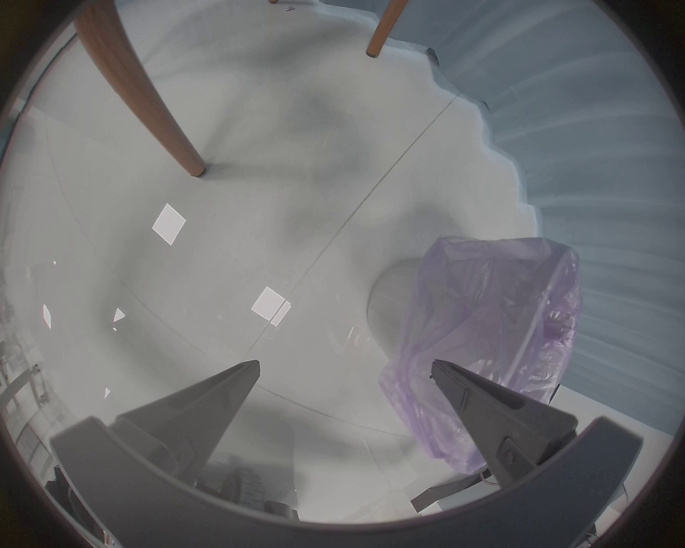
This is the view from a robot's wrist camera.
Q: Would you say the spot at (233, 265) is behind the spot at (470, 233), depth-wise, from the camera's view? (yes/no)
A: no
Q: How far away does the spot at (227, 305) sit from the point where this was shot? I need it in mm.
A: 251
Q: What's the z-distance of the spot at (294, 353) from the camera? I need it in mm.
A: 288
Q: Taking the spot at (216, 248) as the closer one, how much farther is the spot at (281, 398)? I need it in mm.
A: 54
